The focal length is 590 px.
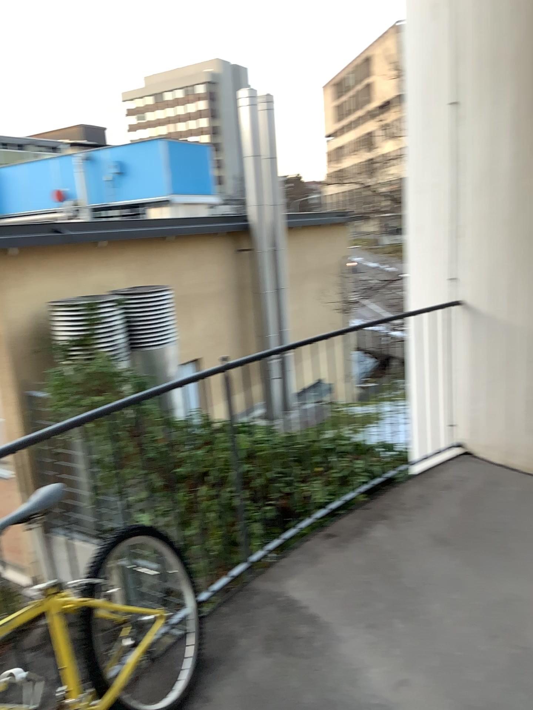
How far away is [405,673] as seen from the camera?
2.09 meters

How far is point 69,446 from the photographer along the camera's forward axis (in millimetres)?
1967

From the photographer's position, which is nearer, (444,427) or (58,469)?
(58,469)

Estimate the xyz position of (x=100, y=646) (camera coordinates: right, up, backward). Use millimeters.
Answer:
(-504, -912, -1793)

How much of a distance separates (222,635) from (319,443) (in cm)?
112

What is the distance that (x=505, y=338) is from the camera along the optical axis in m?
3.54

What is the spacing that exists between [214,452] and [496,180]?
2272mm

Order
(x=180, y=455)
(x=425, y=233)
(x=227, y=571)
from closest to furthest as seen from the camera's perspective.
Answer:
(x=180, y=455) < (x=227, y=571) < (x=425, y=233)

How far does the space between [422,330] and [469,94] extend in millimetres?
1559

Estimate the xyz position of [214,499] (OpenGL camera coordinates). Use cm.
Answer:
(-22, -66, -256)

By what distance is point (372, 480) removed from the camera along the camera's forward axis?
342 centimetres

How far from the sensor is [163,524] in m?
2.28

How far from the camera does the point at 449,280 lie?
3.86m

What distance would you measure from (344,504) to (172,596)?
133cm

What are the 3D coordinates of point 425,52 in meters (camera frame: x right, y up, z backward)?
(1.04, 1.93, -3.85)

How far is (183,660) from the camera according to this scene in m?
2.20

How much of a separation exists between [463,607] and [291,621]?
707 millimetres

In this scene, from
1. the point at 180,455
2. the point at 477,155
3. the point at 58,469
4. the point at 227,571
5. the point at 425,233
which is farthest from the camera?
the point at 425,233

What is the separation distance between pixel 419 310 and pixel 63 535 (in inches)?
116

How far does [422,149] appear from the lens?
3.93 metres

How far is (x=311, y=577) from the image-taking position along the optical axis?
8.81ft

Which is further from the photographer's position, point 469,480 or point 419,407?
point 419,407
